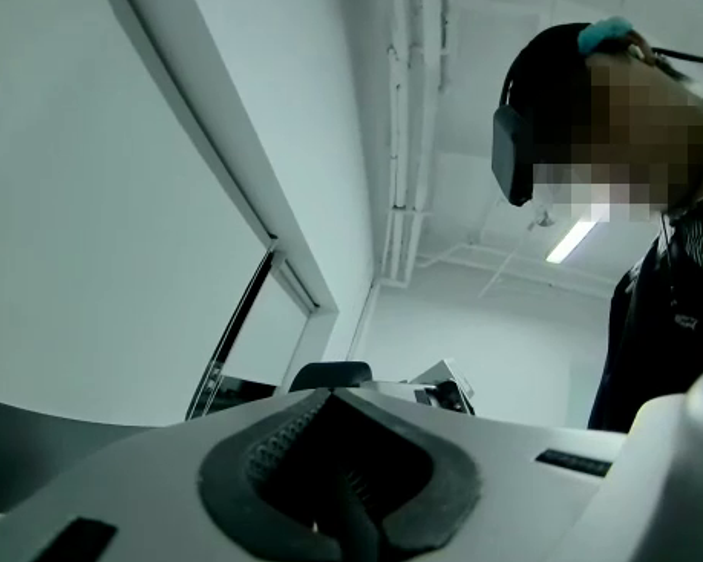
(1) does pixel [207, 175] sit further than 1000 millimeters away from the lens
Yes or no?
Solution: No
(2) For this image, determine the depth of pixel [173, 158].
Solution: 41.3 centimeters
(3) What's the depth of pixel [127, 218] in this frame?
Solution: 35.0 centimeters
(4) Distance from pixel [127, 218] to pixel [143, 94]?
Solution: 26.6 centimeters
